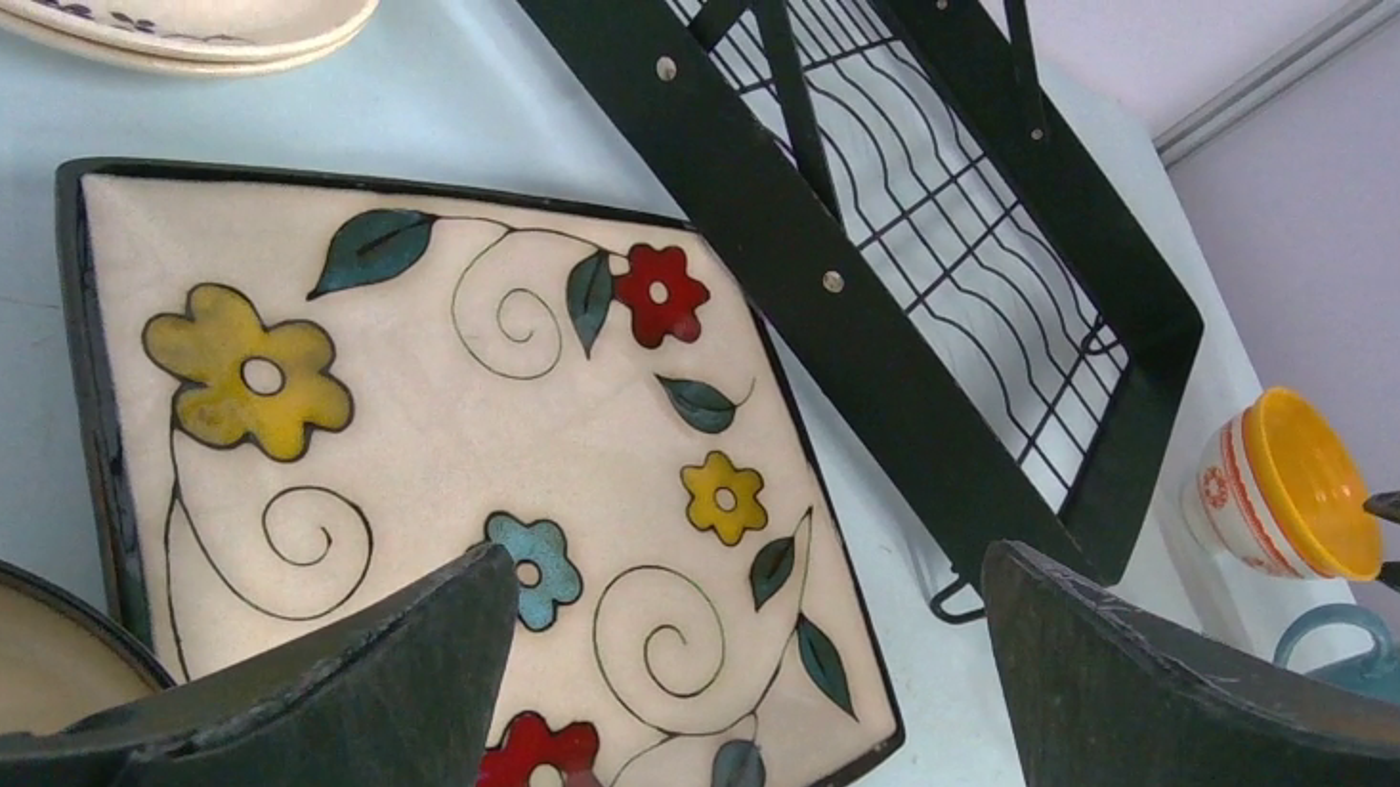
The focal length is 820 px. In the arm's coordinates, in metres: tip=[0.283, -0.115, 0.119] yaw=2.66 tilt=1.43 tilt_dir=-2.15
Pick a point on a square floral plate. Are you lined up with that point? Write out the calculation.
Square floral plate: pixel (402, 371)
Spot straight below the gripper: (523, 681)
Offset right in the image: about -0.049 m
Offset up in the image: about 0.081 m
Image right, in the arm's axes = (cos(yaw), sin(yaw)) = (cos(2.66), sin(2.66)) = (-0.886, 0.463)
Image up, in the arm's axes = (-sin(yaw), cos(yaw)) = (-0.463, -0.886)
Move = offset right * image right + offset up * image up = -0.049 * (-0.886, 0.463) + 0.081 * (-0.463, -0.886) = (0.006, -0.094) m
New position = tip + move = (0.283, -0.115) + (0.006, -0.094) = (0.289, -0.209) m
Distance to move = sqrt(0.006^2 + (-0.094)^2) = 0.094 m
Lined up (within 0.02 m)? 0.094 >= 0.02, so no
